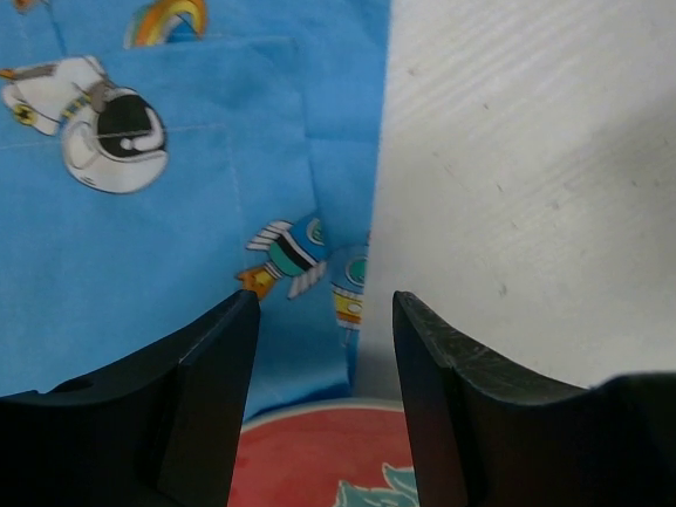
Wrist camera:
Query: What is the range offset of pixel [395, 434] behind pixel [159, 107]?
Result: 4.2 centimeters farther.
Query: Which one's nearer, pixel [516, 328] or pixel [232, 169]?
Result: Pixel [232, 169] is nearer.
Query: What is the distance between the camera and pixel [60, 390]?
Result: Somewhere near 7.3 centimeters.
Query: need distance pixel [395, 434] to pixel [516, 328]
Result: 6.7 centimeters or so.
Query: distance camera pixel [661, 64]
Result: It's roughly 14.1 centimeters from the lens.
